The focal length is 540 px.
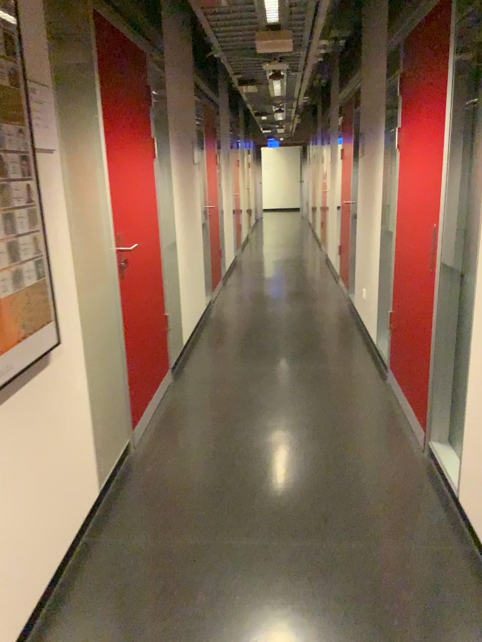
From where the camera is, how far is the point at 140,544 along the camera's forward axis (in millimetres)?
2102

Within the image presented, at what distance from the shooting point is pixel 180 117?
413 centimetres

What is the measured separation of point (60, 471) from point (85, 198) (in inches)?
43.3

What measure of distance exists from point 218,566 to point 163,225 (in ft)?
7.96

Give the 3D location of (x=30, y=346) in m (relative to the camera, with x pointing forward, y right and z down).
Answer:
(1.65, -0.65, 0.10)

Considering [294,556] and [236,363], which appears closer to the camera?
[294,556]

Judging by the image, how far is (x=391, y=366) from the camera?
136 inches

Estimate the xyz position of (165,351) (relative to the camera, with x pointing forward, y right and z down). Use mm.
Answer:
(3703, -514, 257)

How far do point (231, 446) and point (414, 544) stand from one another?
3.55 ft

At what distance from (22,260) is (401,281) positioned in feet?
7.46

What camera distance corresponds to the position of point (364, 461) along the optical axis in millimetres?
2635

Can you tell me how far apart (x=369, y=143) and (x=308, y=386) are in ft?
6.78

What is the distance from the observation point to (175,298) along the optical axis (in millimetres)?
3998

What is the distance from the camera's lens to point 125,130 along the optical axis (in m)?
2.79

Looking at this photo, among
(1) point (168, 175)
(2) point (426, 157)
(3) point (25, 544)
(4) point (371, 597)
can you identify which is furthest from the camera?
(1) point (168, 175)

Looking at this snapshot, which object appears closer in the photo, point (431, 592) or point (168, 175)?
point (431, 592)

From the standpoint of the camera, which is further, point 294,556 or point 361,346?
point 361,346

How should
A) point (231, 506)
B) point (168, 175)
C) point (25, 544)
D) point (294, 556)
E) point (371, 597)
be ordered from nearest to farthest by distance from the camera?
point (25, 544)
point (371, 597)
point (294, 556)
point (231, 506)
point (168, 175)

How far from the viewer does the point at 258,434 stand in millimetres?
2965

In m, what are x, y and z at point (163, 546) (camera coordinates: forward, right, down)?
(2.08, -0.30, 0.91)

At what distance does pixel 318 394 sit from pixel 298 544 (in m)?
1.47

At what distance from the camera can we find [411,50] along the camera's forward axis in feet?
9.13

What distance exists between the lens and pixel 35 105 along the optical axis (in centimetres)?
173
